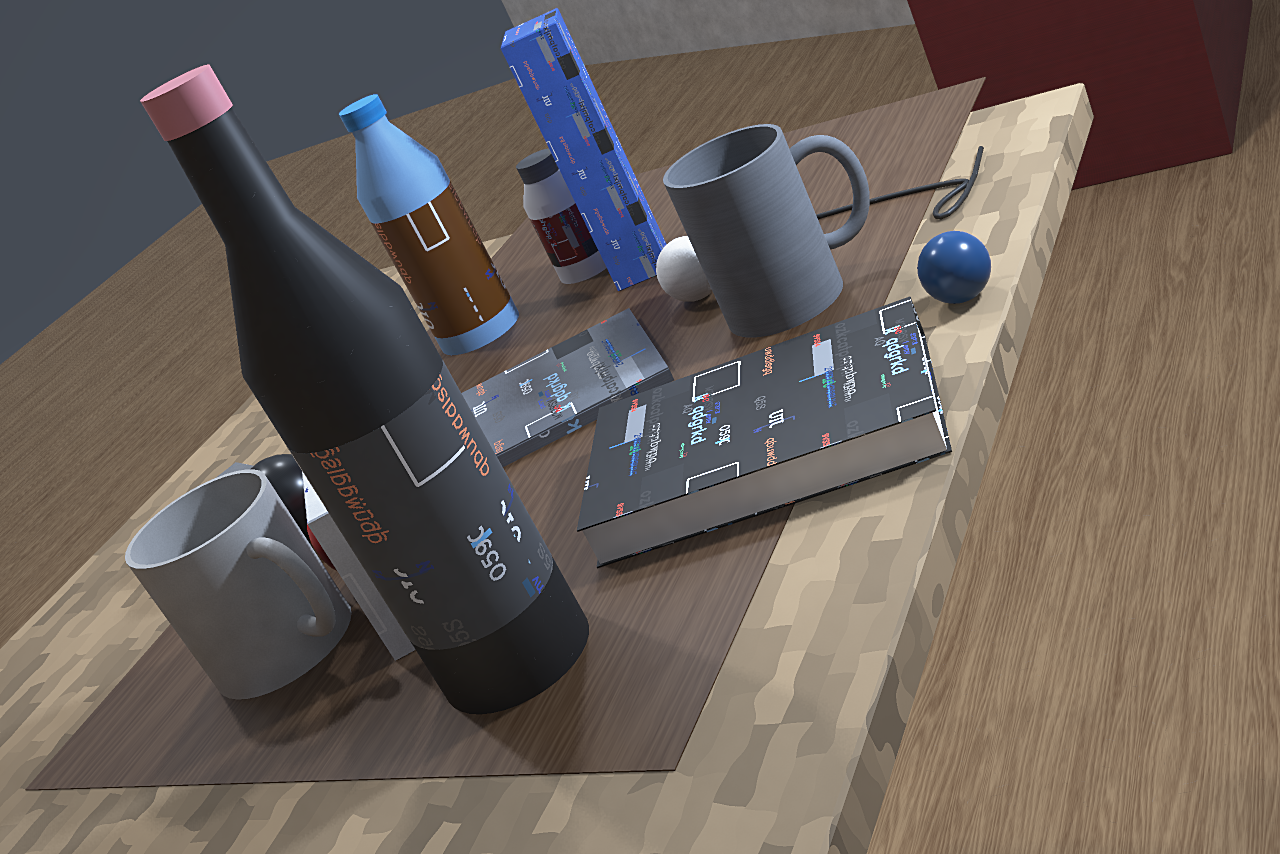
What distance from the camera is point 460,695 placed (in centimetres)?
66.8

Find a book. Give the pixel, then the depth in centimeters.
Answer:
(566, 386), 91.7 centimeters

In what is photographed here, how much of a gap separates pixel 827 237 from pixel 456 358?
311mm

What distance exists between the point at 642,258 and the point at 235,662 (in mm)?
419

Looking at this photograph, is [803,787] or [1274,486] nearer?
[803,787]

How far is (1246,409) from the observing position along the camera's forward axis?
2.136 meters

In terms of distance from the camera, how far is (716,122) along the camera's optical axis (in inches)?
173.81

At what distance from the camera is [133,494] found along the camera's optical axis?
12.536ft

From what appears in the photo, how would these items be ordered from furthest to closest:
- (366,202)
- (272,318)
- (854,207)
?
(366,202)
(854,207)
(272,318)

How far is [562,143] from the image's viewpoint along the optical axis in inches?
39.00

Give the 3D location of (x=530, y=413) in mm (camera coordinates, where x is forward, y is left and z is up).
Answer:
(906, 68, 8)

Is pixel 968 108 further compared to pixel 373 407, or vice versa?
pixel 968 108

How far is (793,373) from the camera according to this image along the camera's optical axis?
2.520 ft

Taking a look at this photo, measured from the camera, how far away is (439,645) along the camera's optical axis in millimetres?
651

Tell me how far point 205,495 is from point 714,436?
284mm

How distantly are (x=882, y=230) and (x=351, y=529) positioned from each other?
1.476 feet

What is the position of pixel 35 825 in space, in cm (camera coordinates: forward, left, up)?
(75.7, 31.2, -20.6)

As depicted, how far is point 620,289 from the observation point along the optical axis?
1041 millimetres
